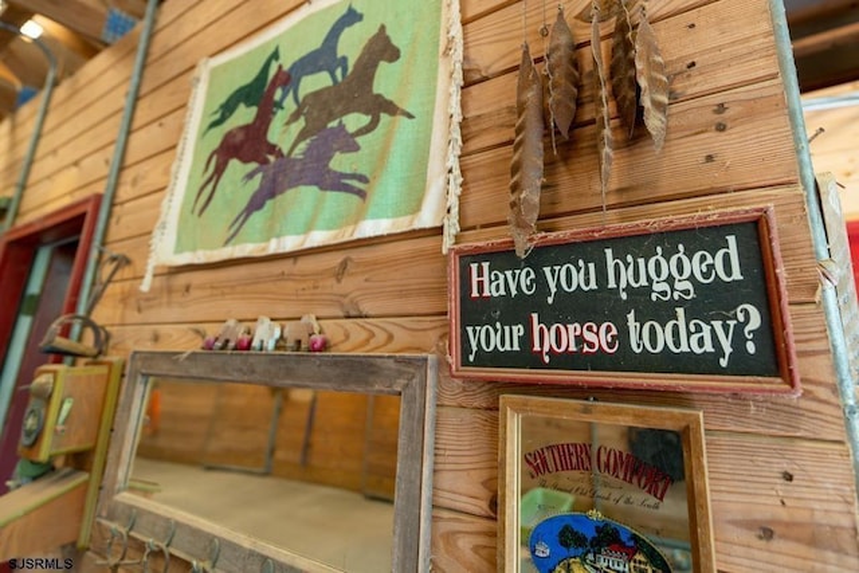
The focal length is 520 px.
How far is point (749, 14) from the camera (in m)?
0.72
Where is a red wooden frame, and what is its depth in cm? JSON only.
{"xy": [650, 380], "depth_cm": 65.6}
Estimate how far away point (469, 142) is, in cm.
93.1
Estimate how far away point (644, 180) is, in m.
0.76
